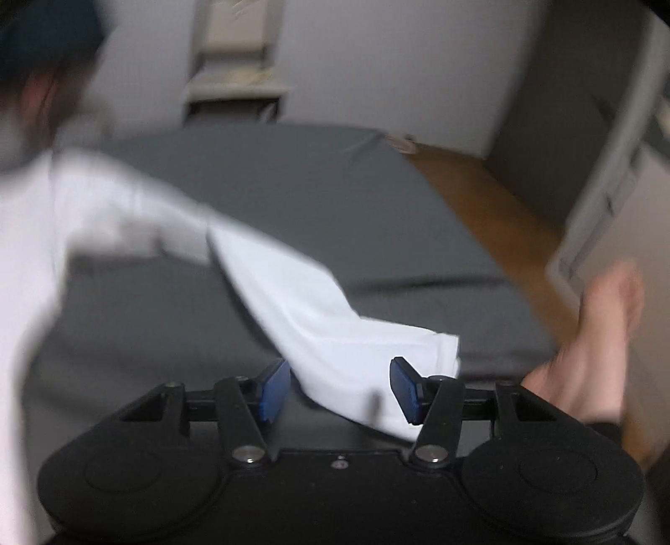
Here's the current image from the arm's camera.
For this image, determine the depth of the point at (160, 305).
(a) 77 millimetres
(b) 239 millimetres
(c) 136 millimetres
b
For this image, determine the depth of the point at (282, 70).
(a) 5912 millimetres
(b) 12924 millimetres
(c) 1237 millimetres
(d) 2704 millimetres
c
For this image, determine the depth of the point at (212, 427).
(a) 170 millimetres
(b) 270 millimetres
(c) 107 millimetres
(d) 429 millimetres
a
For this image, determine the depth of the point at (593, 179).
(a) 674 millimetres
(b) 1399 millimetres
b
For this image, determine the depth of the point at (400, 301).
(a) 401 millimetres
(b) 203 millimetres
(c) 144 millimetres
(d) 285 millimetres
d
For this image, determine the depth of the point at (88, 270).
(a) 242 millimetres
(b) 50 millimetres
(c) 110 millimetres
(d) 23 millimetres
a
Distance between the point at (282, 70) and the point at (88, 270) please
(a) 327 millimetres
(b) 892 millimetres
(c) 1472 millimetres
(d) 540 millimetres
c
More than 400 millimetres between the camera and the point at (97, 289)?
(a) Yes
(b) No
b
